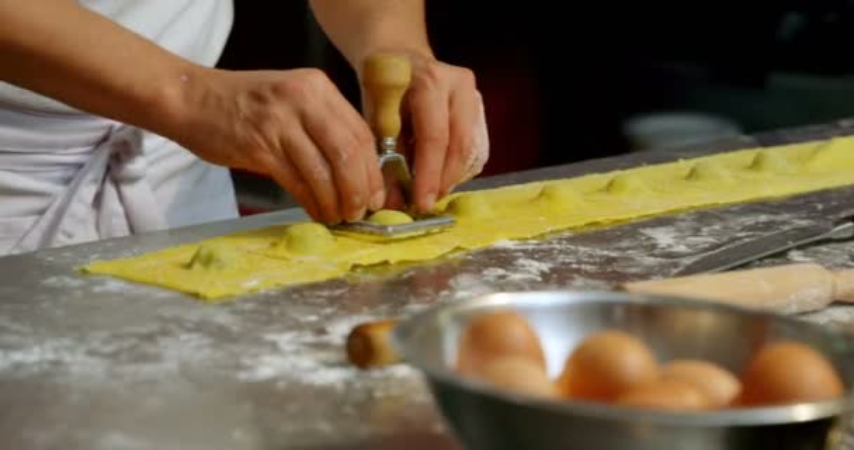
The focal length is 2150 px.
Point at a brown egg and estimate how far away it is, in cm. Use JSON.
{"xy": [790, 376], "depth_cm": 112.3}
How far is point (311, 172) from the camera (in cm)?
162.8
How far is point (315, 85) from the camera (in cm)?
162.6
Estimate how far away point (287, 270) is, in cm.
156.2
